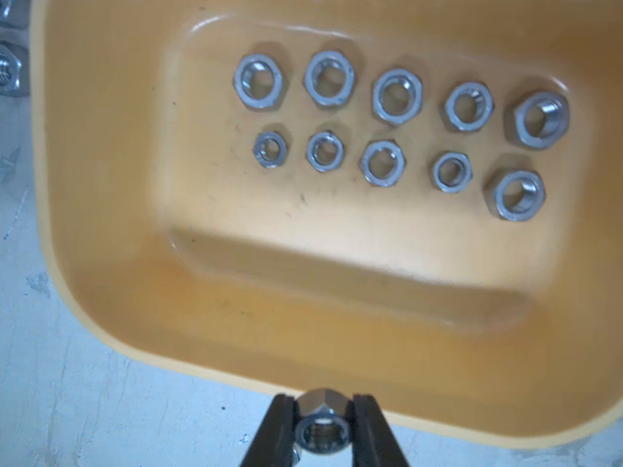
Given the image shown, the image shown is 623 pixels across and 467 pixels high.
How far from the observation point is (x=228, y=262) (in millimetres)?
202

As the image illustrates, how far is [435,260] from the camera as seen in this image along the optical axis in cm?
18.5

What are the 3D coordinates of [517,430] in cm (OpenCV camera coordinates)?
(9.3, 8.3, 14.4)

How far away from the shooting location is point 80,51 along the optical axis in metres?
0.143

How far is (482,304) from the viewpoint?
18.7 cm

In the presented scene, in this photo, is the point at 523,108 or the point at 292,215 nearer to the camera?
the point at 523,108

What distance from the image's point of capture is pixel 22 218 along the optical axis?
0.712 feet

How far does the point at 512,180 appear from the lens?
16.3 centimetres

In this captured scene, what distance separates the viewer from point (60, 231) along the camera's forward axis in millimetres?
146

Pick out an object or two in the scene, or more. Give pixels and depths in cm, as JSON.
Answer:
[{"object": "single nut", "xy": [321, 427], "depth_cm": 8.9}]

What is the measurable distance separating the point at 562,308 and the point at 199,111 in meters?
0.219

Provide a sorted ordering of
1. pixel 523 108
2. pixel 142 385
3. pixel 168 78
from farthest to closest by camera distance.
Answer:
pixel 142 385
pixel 168 78
pixel 523 108

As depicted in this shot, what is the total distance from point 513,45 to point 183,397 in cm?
27.6

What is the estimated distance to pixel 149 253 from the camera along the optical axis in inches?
7.46

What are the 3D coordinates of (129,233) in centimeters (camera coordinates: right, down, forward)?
(-9.8, 0.0, 17.9)

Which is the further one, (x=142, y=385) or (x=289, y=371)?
(x=142, y=385)

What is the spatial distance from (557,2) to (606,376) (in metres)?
0.146

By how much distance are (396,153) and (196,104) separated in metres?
0.114
